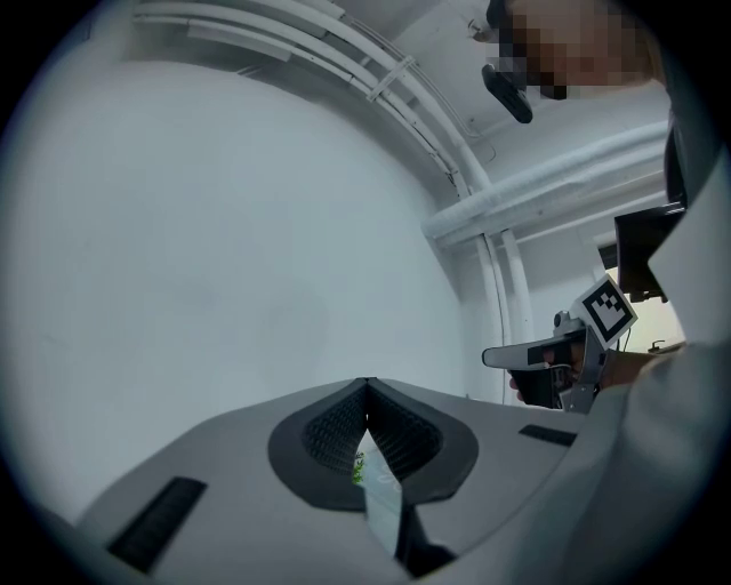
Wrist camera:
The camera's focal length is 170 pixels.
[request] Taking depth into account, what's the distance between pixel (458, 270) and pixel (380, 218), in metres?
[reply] 0.95 m.
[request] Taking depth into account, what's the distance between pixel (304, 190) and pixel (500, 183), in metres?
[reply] 1.09 m.
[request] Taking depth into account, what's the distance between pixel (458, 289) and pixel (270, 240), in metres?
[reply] 1.43 m.
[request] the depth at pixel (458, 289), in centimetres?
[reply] 139 cm.
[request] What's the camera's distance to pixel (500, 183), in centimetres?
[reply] 76 cm.
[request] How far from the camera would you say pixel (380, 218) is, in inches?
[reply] 36 in.
